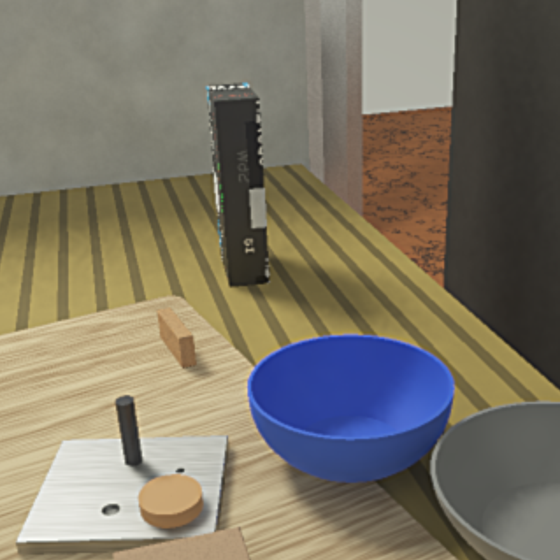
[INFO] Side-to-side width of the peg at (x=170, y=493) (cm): 3.3
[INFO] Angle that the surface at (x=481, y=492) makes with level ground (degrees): 44
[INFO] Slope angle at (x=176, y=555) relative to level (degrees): 0
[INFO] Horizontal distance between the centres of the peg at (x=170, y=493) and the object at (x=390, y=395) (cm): 11.3
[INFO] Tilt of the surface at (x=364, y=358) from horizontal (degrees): 77
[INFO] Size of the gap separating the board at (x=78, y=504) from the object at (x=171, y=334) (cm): 9.8
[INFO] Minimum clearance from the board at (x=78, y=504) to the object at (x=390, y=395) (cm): 2.4
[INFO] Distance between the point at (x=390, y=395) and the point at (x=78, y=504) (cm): 19.7
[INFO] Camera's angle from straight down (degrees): 67
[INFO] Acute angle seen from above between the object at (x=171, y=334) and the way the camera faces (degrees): 23
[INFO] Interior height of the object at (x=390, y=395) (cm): 4.4
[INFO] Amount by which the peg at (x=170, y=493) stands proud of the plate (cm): 0.9
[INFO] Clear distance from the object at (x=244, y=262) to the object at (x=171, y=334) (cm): 9.9
